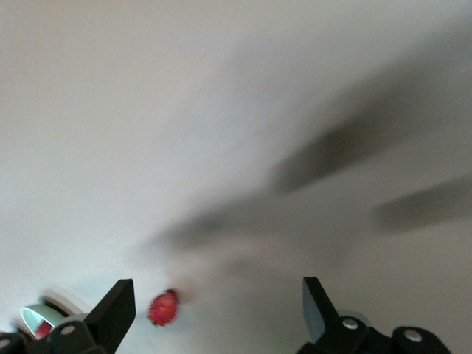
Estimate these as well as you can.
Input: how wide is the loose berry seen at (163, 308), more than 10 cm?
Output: No.
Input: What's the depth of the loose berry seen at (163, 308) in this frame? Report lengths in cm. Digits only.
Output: 30.7
